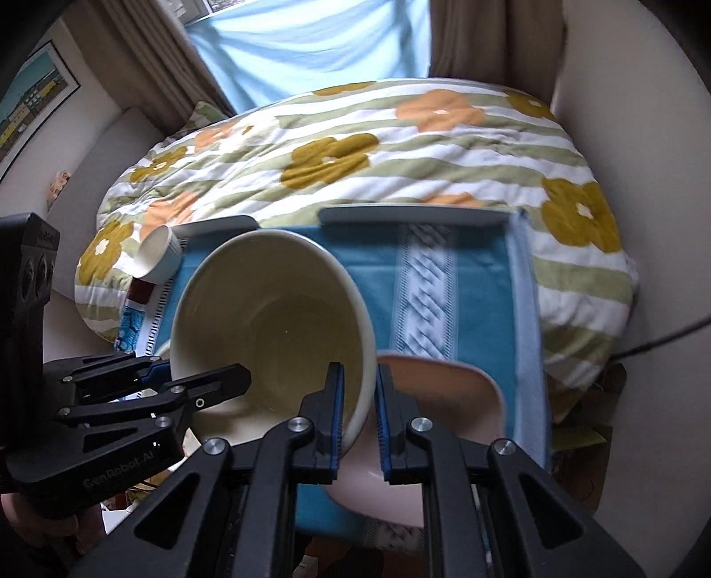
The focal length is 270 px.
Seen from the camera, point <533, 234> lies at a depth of 513 mm.
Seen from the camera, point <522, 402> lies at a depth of 237 mm.
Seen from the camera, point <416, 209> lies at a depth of 335 mm.
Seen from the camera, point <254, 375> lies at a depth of 161 mm.
